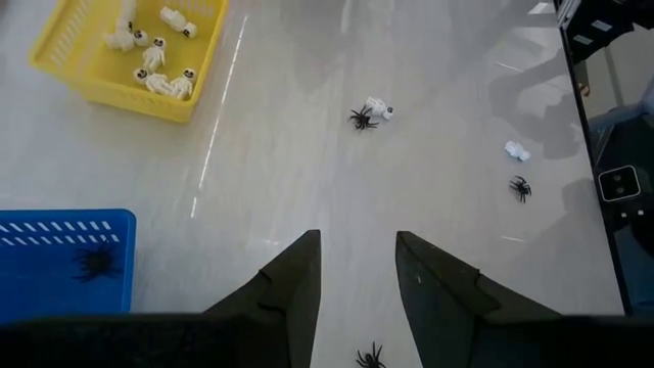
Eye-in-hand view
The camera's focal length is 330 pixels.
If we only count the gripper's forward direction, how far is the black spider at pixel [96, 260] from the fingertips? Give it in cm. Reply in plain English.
Looking down the gripper's axis, the fingertips are behind the black spider at pixel [96, 260] by 11.7 centimetres.

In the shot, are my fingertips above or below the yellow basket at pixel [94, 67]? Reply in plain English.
The fingertips appear below the yellow basket at pixel [94, 67] in the shot.

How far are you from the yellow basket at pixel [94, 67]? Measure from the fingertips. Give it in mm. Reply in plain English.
The yellow basket at pixel [94, 67] is located 310 millimetres from the end effector's fingertips.

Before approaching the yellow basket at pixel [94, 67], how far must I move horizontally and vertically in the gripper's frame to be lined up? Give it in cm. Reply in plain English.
To center the yellow basket at pixel [94, 67] on the tool axis, the gripper moves 22.0 centimetres left and 5.6 centimetres up.

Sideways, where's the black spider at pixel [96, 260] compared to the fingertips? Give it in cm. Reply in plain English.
The lateral shift required before the jaws line up with the black spider at pixel [96, 260] is 18.7 centimetres left.

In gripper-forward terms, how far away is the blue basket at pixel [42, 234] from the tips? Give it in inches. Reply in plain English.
Along where the gripper points, the separation between its tips and the blue basket at pixel [42, 234] is 4.0 inches.

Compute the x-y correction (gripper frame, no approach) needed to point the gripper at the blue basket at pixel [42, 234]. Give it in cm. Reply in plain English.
The alignment correction needed for the blue basket at pixel [42, 234] in gripper coordinates is 20.6 centimetres left and 5.1 centimetres down.

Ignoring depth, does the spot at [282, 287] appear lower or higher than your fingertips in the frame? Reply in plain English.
The spot at [282, 287] is lower in the frame.

